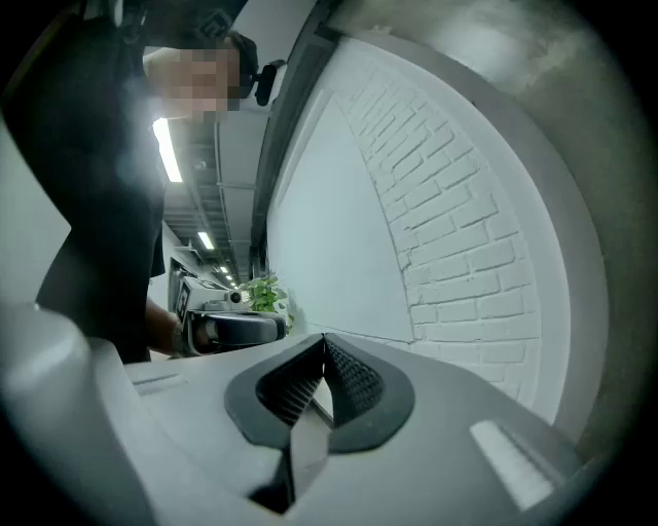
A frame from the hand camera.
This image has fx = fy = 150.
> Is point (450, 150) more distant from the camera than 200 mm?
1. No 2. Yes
2
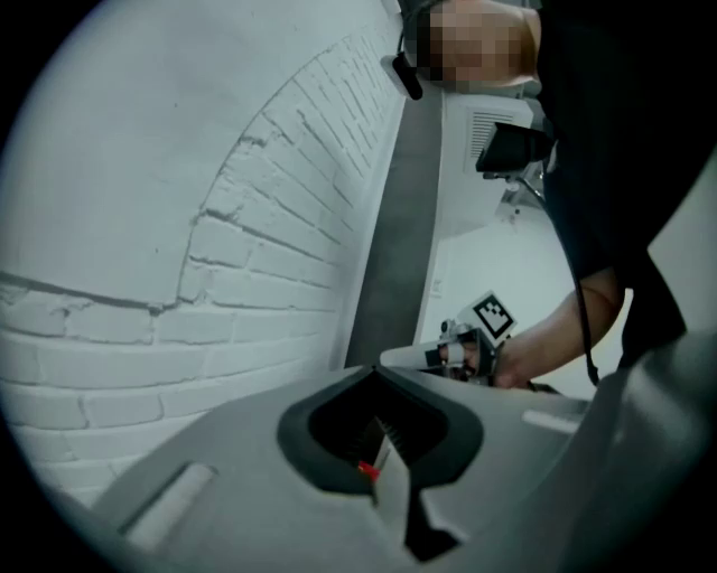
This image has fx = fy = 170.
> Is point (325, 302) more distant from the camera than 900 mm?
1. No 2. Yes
1
